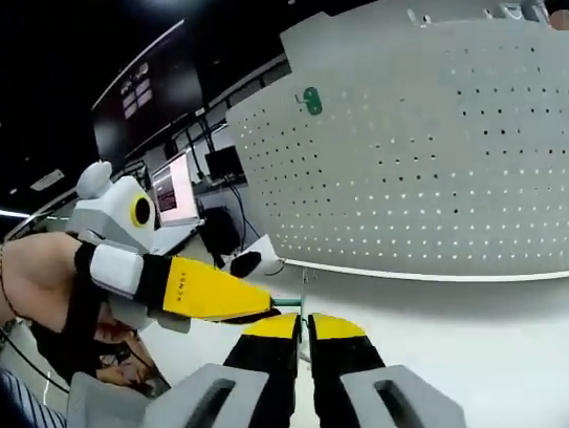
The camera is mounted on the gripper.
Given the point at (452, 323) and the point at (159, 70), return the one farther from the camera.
The point at (159, 70).
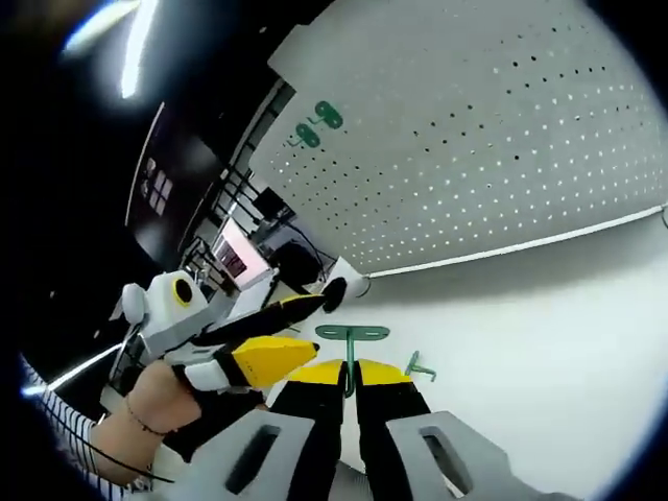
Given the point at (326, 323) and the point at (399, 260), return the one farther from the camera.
The point at (326, 323).
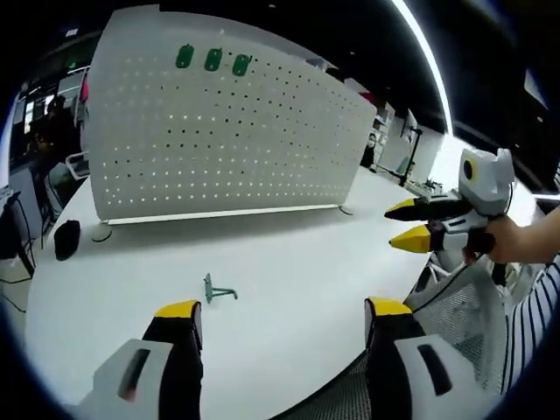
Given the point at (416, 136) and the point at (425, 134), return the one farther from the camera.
The point at (425, 134).
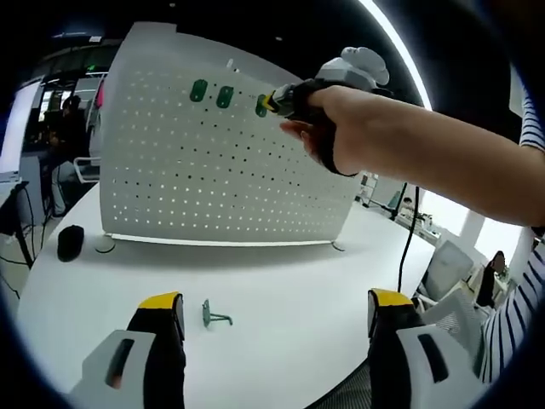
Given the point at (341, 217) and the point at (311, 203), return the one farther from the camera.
The point at (341, 217).
